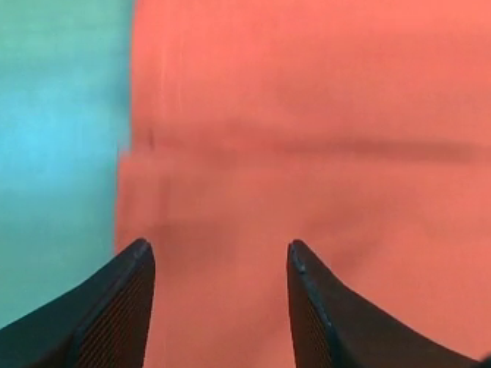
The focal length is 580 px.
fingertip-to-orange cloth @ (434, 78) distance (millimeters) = 103
